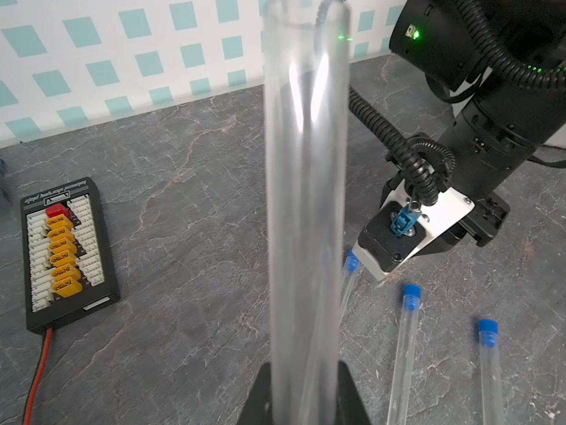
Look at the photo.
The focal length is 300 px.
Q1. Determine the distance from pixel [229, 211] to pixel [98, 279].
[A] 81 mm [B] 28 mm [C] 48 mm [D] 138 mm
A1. D

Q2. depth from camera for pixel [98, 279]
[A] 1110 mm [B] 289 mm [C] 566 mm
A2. B

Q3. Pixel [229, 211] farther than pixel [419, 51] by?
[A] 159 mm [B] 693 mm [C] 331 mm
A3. A

